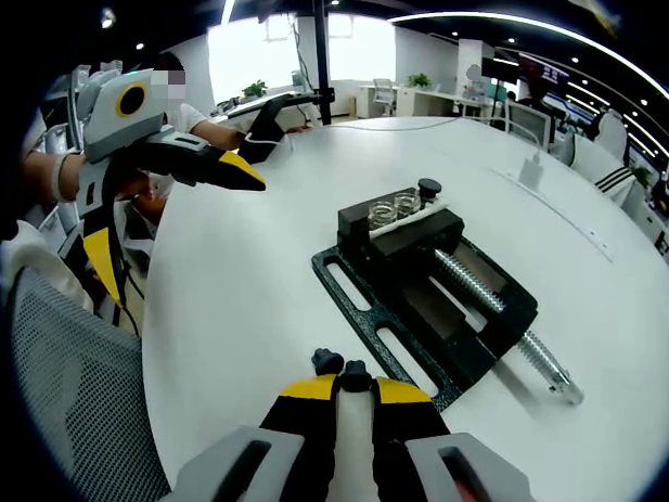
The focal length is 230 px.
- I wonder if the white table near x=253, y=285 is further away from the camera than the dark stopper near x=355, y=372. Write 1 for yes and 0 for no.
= 1
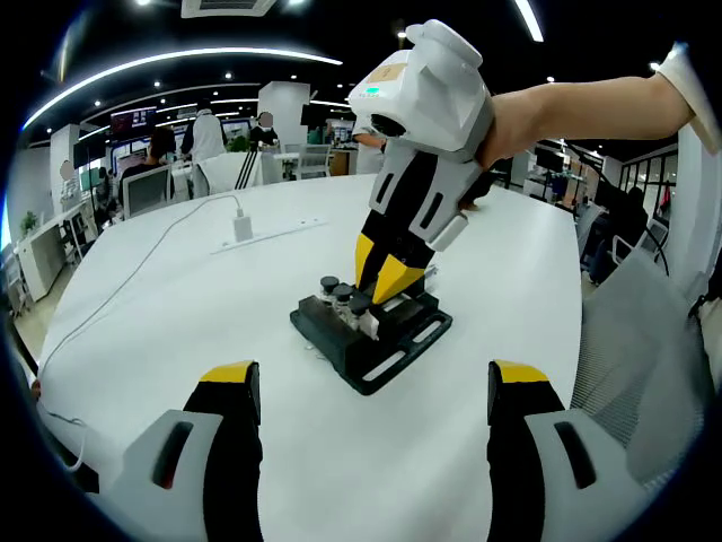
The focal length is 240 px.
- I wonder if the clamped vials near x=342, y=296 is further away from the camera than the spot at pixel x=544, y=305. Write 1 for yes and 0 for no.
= 0
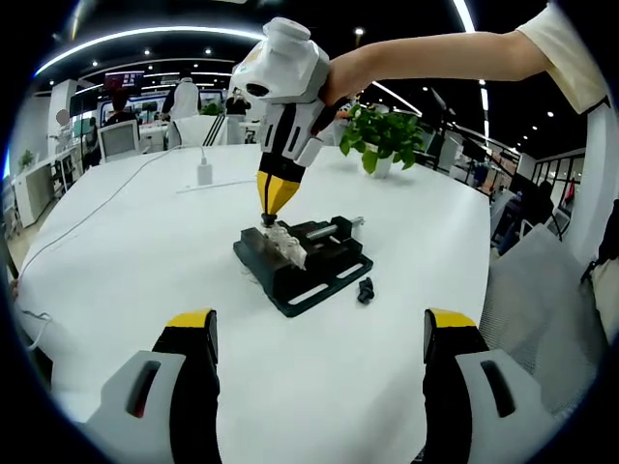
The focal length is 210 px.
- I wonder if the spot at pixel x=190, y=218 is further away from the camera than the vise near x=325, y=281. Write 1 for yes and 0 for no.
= 1
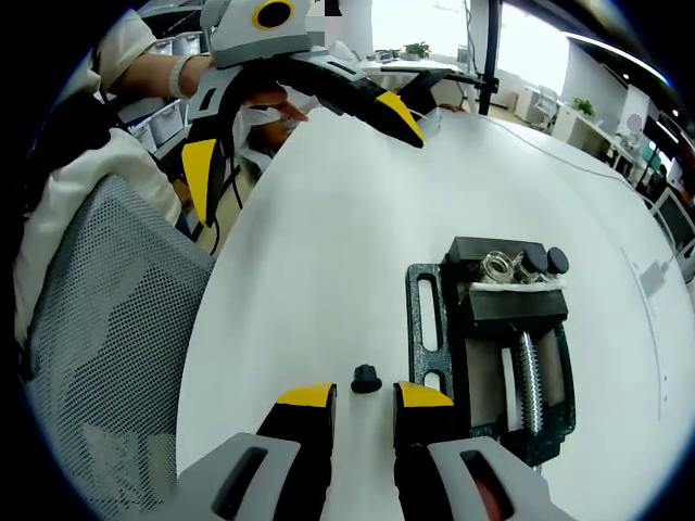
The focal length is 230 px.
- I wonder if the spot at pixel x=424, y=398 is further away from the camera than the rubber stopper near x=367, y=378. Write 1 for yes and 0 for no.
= 0
